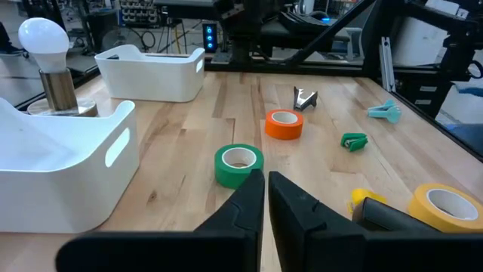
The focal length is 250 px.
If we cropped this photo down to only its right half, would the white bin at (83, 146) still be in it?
No.
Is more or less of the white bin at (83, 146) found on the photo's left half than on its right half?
More.
